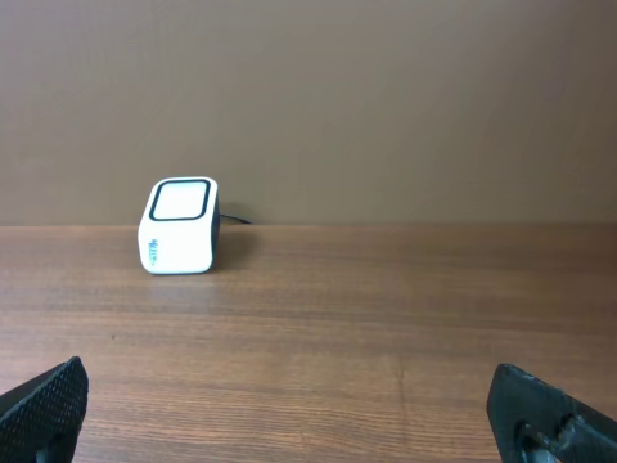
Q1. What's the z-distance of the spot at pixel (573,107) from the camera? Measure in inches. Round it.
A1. 22 inches

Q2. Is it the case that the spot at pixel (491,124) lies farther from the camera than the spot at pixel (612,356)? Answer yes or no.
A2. Yes

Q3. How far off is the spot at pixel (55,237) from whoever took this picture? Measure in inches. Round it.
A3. 25 inches

